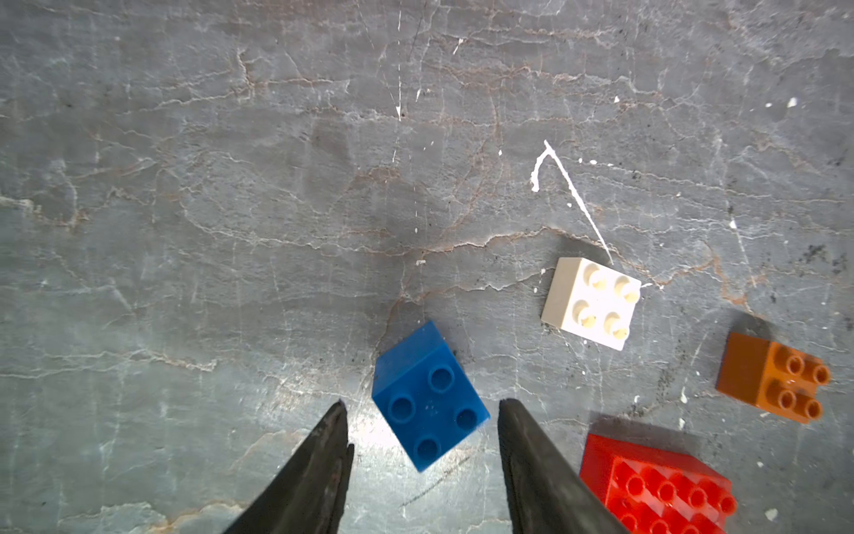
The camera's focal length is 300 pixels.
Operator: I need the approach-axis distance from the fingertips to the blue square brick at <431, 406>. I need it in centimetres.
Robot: 0.6 cm.
